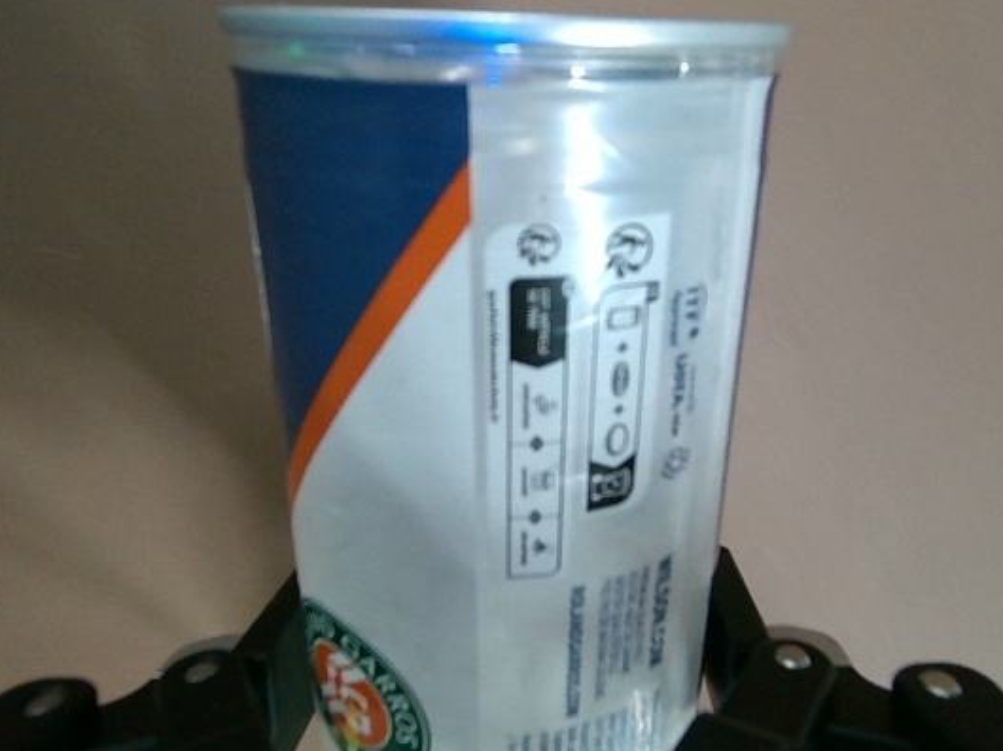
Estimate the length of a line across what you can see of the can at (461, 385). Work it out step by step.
Physical size ≈ 6.3 cm
Opposite edges: (278, 380), (733, 393)
Apparent size = √((733 - 278)² + (393 - 380)²) = 455 px
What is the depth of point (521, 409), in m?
0.09
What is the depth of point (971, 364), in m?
0.26
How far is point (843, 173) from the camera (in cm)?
22.6
